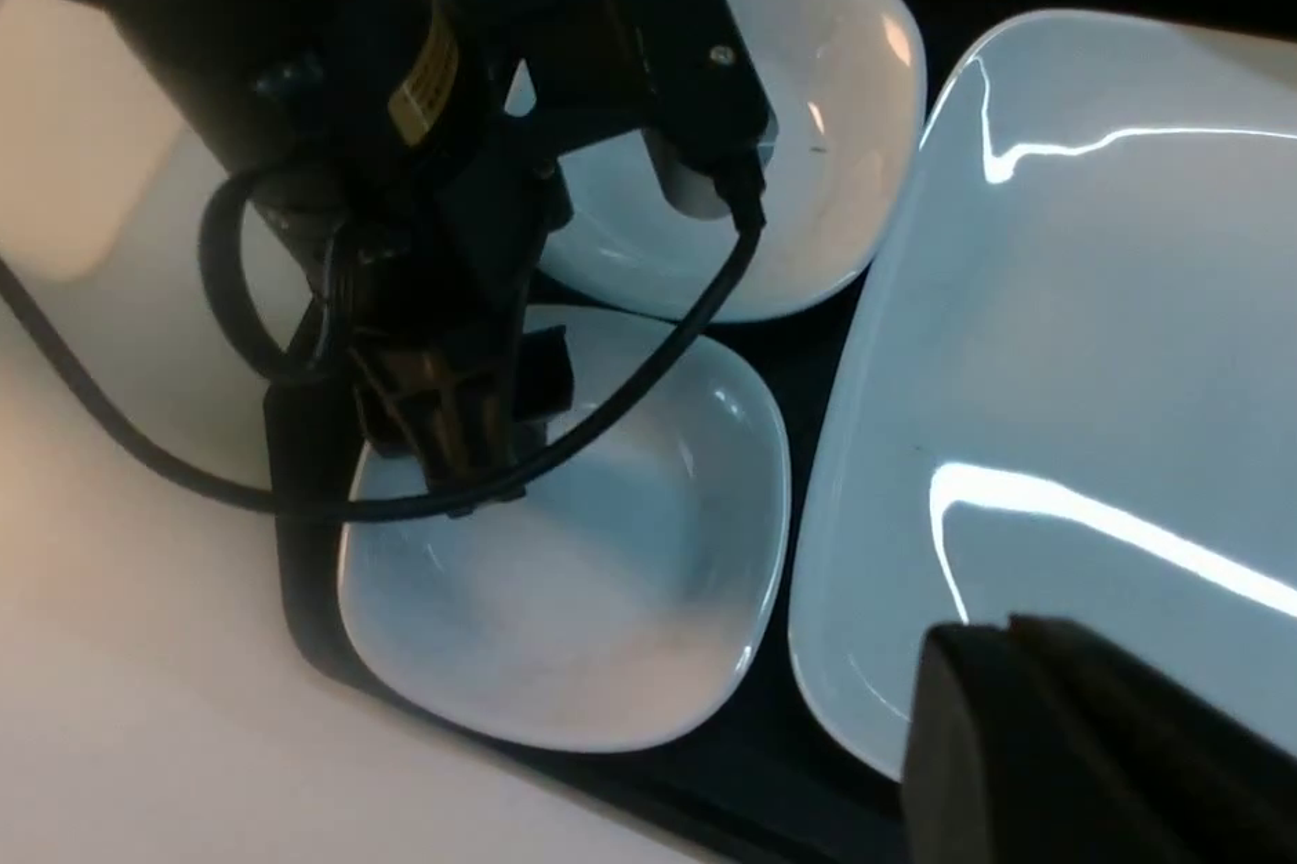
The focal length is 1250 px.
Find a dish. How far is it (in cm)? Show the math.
Pixel: (555, 613)
Opposite edges: (398, 692), (788, 485)
Apparent span = √((788 - 398)² + (692 - 485)²) = 442 px
Physical span ≈ 13.1 cm
Depth = focal length · physical span / apparent span = 1250 · 13.1 / 442 = 37.0 cm
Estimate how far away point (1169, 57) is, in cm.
37.5
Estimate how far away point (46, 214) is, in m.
0.46
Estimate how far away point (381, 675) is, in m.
0.38
